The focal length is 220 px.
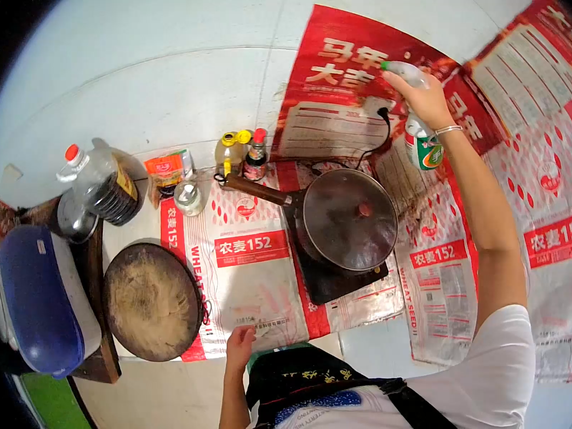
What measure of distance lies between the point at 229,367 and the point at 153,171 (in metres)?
0.560

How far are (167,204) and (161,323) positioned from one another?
0.368m

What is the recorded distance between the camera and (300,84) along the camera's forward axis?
0.442 m

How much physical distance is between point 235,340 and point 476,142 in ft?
2.427

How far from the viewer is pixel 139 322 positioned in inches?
19.18

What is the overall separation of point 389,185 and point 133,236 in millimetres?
900

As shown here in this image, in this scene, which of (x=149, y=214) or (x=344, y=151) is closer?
(x=149, y=214)

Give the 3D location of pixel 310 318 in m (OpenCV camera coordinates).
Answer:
(0.068, 0.316, 0.616)

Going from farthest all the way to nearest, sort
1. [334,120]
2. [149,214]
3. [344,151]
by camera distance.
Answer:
[344,151] → [149,214] → [334,120]

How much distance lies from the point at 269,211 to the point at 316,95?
382mm

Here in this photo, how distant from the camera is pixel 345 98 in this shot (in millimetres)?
500

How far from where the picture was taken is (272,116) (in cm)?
53.9

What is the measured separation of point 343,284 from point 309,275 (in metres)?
0.112

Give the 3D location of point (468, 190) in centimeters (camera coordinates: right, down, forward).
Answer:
(24.5, -3.8, 22.3)

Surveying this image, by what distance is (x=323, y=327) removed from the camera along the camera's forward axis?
614mm

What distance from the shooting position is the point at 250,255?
25.60 inches

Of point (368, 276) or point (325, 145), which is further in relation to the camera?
point (325, 145)

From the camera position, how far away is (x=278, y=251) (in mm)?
669

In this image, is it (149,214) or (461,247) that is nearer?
(461,247)

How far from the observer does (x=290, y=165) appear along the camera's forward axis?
2.532 ft

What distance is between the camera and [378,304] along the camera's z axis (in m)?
0.664

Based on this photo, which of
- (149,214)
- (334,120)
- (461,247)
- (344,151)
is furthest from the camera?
(344,151)

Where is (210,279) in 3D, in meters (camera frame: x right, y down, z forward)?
(-0.227, 0.187, 0.605)
